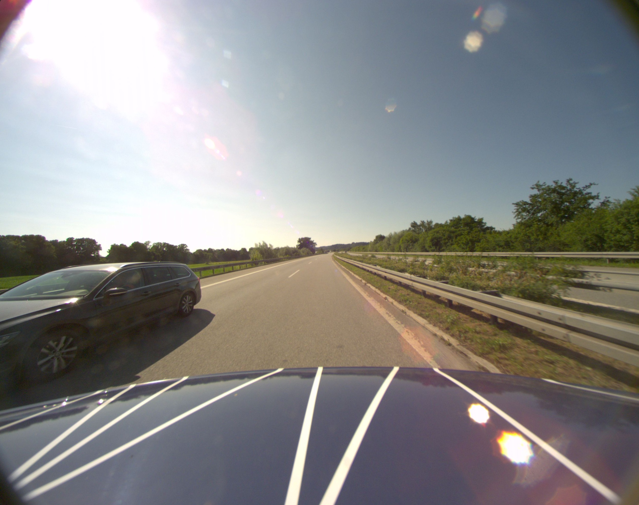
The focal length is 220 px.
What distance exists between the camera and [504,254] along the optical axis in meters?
19.4

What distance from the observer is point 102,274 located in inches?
176

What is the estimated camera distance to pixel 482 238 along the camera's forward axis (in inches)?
1121

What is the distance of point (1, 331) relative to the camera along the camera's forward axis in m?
2.78

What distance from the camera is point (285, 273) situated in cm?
1879

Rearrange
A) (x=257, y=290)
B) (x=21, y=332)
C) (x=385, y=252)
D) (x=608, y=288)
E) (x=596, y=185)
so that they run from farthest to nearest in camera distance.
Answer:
(x=385, y=252), (x=596, y=185), (x=257, y=290), (x=608, y=288), (x=21, y=332)

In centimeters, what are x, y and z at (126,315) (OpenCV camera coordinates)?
(-338, 106, 391)

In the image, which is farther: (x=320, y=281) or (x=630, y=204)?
(x=630, y=204)

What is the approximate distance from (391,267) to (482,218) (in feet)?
245

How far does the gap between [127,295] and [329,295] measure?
5.94m

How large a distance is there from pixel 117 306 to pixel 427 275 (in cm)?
772

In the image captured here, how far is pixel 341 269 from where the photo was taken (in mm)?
20554

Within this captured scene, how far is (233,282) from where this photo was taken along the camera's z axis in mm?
13568

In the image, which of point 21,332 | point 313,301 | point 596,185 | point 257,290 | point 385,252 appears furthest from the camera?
point 385,252

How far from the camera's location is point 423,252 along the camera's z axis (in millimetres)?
42159

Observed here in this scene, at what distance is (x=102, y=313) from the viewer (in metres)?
3.54

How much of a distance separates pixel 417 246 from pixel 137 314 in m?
44.7

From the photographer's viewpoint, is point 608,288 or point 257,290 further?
point 257,290

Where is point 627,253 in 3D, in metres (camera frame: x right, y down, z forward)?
(19.12, -0.10, 14.01)

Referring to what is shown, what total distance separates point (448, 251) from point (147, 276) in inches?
1394

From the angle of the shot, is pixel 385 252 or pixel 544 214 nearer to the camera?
pixel 544 214

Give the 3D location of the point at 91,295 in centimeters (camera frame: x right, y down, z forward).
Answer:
(-496, 87, 486)

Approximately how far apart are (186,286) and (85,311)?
241cm
